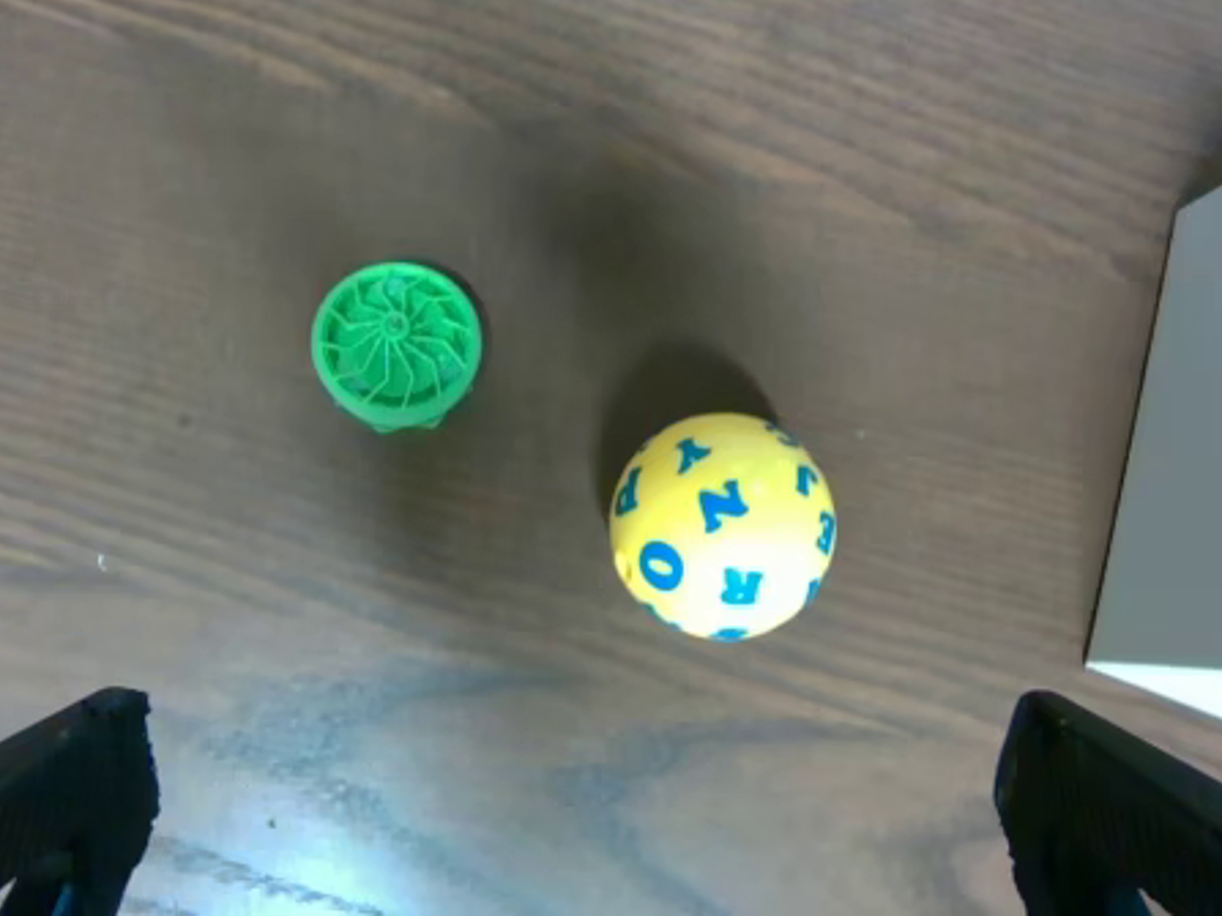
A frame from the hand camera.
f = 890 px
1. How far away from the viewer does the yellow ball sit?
about 23.6 cm
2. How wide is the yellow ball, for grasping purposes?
about 6.2 cm
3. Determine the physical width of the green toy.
about 5.3 cm
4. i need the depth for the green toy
about 27.2 cm
